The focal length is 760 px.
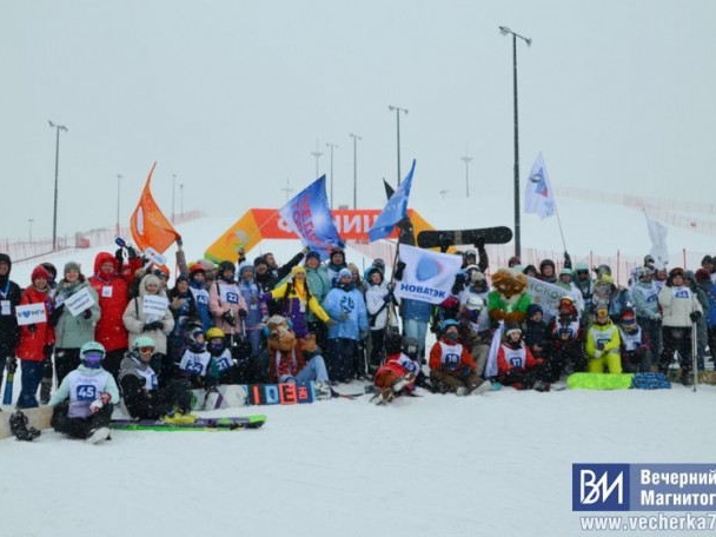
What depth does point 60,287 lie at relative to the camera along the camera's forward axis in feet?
29.6

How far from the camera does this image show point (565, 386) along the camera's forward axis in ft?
34.5

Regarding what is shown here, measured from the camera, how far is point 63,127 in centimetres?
4586

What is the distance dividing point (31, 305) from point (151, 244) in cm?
329

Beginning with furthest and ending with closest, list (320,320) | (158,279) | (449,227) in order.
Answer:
(449,227) > (320,320) > (158,279)

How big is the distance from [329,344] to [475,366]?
211 centimetres

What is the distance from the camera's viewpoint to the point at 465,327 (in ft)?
34.7

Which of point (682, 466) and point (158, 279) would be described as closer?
point (682, 466)

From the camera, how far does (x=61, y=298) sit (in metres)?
8.93

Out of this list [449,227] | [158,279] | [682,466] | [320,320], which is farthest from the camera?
[449,227]

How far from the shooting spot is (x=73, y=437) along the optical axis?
7.59 metres

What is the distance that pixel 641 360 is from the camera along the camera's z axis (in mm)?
10859

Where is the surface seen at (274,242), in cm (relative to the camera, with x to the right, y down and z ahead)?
(-445, -142, 4075)

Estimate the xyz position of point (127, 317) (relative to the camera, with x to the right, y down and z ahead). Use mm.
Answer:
(-2739, 581, 9061)

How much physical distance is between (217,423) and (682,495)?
458cm

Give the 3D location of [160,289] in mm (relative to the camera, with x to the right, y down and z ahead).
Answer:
(-2409, 252, 9300)

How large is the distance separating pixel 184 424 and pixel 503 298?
522 centimetres

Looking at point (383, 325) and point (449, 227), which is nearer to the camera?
point (383, 325)

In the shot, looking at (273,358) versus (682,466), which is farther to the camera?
(273,358)

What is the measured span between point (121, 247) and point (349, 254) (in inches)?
1005

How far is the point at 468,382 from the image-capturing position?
33.3 ft

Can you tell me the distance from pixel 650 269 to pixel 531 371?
281 cm

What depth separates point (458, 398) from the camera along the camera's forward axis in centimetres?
980
